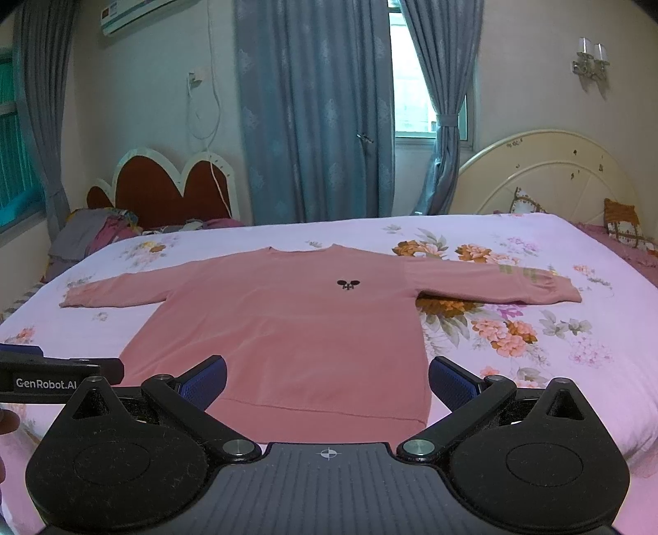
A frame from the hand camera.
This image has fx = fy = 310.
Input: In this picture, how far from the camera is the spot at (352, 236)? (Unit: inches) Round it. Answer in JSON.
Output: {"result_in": 32}
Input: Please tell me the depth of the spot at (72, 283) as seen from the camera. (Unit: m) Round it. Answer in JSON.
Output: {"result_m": 0.67}
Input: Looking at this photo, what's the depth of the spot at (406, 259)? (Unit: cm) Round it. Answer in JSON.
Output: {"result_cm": 69}
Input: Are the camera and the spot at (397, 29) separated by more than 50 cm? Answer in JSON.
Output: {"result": true}
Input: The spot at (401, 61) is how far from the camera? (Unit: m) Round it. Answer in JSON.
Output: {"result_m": 1.32}
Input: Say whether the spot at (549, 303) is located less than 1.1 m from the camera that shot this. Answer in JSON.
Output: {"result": true}
